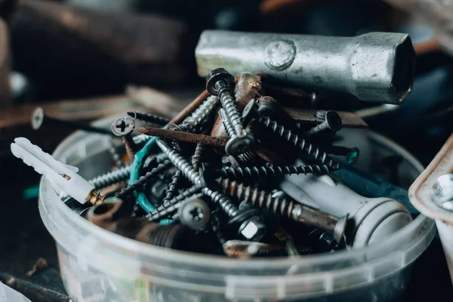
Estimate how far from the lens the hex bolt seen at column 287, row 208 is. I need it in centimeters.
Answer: 26.2 cm.
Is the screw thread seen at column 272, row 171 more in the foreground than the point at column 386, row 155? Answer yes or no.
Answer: Yes.
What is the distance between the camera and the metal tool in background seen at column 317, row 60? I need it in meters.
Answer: 0.287 m.
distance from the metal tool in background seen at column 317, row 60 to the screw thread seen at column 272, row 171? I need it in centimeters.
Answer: 4.9 cm.
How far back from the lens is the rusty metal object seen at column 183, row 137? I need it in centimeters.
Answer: 27.2 cm.
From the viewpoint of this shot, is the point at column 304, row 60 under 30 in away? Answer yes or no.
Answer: Yes.
